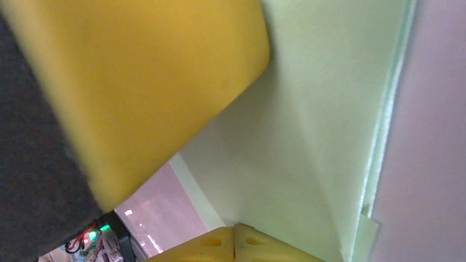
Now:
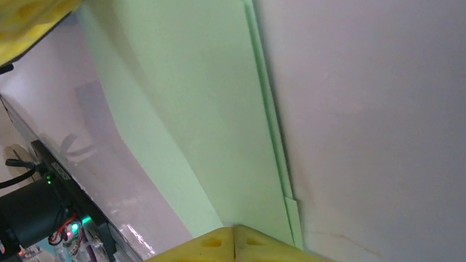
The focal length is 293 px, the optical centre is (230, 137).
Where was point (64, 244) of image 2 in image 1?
[81, 253]
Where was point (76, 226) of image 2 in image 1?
[93, 233]
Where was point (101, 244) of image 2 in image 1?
[121, 258]
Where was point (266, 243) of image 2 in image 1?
on the gripper
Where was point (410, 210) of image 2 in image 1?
out of view
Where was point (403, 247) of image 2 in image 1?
out of view
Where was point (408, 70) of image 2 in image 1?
out of view
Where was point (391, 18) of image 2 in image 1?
out of view
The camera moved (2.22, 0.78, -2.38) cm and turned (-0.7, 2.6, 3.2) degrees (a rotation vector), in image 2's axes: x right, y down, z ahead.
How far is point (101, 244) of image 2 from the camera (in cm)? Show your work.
Same point in image 1: (121, 258)
Lens distortion: small
With the camera's turn undone = (121, 258) rotated by (0.7, -2.6, -3.2) degrees = (113, 262)
Shift in y = 262 - 244 = 18 px
Pixels from centre = 262 - 137 = 125 px
Depth = (focal length * move down - pixels from centre * move ahead) / shift = (293 * 0.78 - 125 * (-2.38)) / 18 = (228.54 - (-297.5)) / 18 = 526.04 / 18 = 29.2 cm
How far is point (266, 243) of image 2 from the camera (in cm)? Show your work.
Same point in image 1: it moves with the camera, so can't triangulate
Estimated depth: about 7.9 cm
